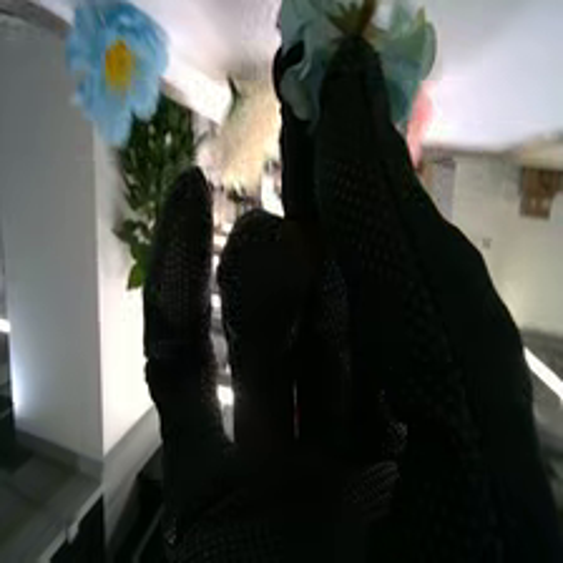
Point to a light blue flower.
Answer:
[119,66]

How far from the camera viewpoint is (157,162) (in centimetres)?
262.2

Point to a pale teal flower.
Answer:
(413, 56)
